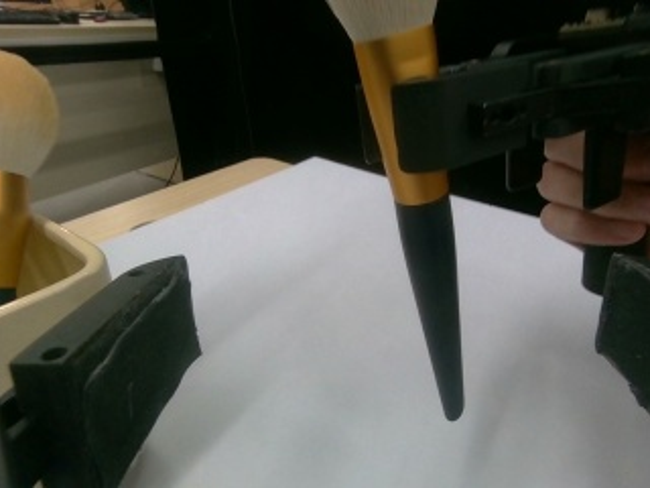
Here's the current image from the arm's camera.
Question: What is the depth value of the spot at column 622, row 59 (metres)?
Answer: 0.114 m

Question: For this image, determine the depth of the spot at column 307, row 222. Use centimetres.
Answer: 44.2 cm

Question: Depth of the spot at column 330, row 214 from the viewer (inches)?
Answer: 18.2 in

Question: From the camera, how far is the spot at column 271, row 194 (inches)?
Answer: 19.8 in

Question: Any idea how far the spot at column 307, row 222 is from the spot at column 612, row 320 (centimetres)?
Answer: 36.6 cm

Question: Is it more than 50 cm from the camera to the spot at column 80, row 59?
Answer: Yes

